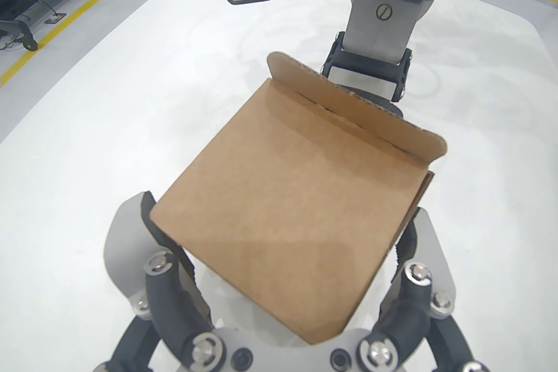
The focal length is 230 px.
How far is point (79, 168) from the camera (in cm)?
17.9
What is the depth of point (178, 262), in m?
0.081
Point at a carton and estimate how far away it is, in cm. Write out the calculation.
Position in the image: (290, 210)
Edges: (234, 286), (372, 104)
Size in pixels = sqrt((372 - 234)^2 + (286 - 104)^2) = 228 px
Physical size ≈ 8.9 cm
Depth = focal length * physical size / size in pixels = 230 * 8.9 / 228 = 9.0 cm
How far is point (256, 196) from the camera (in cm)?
9.3
